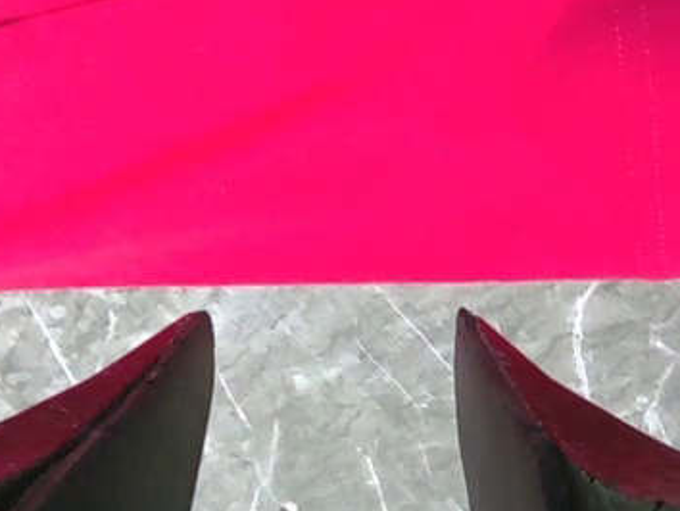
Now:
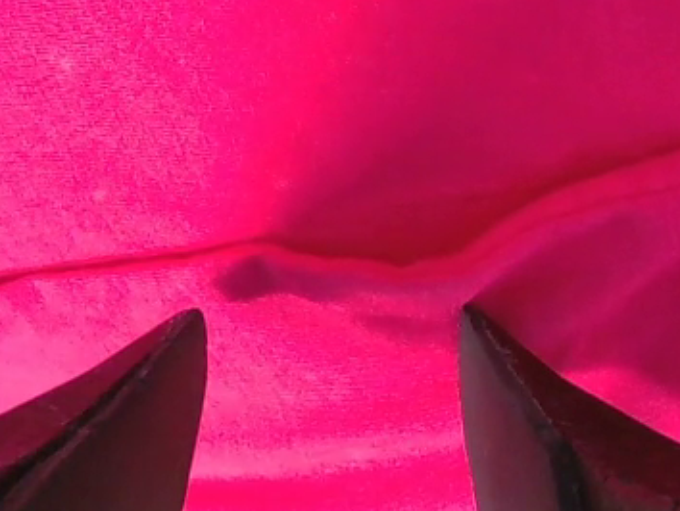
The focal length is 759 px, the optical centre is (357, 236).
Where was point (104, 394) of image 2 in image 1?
on the gripper
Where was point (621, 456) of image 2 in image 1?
on the gripper
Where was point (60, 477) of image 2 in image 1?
on the gripper
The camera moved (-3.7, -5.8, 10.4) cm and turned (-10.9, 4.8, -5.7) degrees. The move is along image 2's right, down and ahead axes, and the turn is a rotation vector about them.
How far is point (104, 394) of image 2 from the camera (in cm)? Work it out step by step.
In image 1: it moves with the camera, so can't triangulate
Depth ≈ 10.0 cm
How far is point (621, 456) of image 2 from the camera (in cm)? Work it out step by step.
In image 1: it moves with the camera, so can't triangulate
Depth ≈ 7.8 cm
